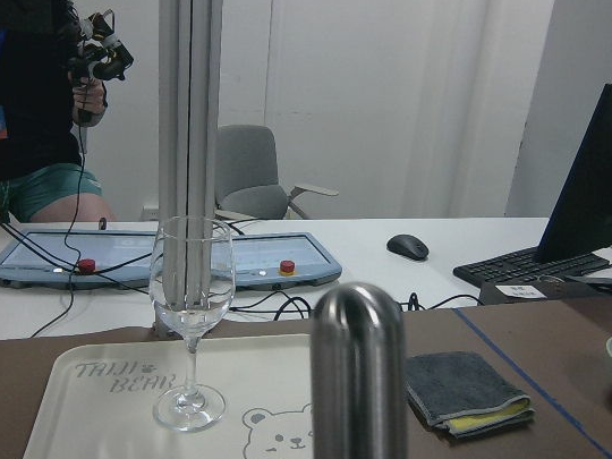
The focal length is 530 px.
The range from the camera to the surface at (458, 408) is 55 cm.
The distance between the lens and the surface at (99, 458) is 46 cm.
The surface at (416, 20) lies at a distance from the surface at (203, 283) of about 257 cm.
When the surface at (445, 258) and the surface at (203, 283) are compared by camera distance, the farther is the surface at (445, 258).
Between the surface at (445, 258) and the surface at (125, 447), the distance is 96 cm.
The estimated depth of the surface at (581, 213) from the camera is 92 cm.
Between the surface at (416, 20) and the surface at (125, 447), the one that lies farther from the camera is the surface at (416, 20).
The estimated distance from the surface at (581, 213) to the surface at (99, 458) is 85 cm.
